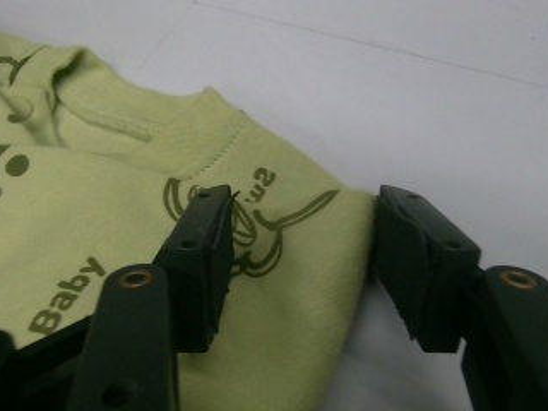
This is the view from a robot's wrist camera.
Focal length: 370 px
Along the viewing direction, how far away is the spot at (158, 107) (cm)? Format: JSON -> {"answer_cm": 13.0}
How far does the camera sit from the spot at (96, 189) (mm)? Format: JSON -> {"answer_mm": 94}
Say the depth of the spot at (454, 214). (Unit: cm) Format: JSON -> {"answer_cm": 11.4}
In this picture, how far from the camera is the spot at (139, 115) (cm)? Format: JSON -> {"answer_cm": 12.7}
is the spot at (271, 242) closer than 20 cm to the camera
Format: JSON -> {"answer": true}
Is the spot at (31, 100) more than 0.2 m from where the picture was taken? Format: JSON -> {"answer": false}
